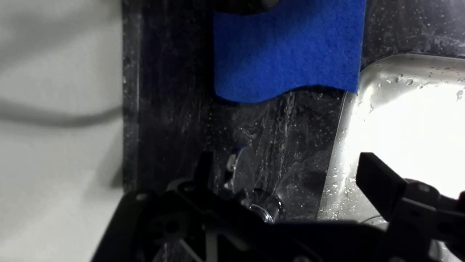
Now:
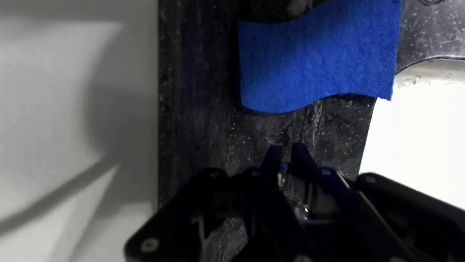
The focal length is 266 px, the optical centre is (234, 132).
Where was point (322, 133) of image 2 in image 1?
[294, 125]
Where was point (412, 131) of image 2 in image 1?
[394, 130]
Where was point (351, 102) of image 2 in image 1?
[321, 94]
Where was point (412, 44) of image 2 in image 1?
[379, 38]
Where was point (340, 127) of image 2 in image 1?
[311, 119]
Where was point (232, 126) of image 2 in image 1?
[209, 116]
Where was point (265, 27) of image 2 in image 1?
[237, 18]
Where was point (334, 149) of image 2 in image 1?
[306, 141]
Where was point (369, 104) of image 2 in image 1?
[338, 97]
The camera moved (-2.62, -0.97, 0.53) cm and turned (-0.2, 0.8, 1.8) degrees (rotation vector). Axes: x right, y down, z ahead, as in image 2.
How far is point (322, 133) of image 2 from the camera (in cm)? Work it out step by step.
In image 1: (294, 125)
Lens distortion: small
Without the rotation = (294, 125) rotated by (0.2, -0.8, -1.8) degrees = (290, 122)
Parallax in x = 290 - 322 = -32 px
Pixels from centre = 290 - 234 = 56 px
Depth = (focal length · move right - pixels from centre · move ahead) / parallax = (266 · (-2.62) - 56 · 0.53) / (-32) = (-696.92 - 29.68) / (-32) = -726.6 / (-32) = 22.7 cm
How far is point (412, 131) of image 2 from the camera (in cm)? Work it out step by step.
In image 1: (394, 130)
Lens distortion: small
Without the rotation = (394, 130) rotated by (0.2, -0.8, -1.8) degrees = (389, 124)
Parallax in x = 389 - 412 = -23 px
Pixels from centre = 389 - 234 = 155 px
Depth = (focal length · move right - pixels from centre · move ahead) / parallax = (266 · (-2.62) - 155 · 0.53) / (-23) = (-696.92 - 82.15) / (-23) = -779.07 / (-23) = 33.9 cm
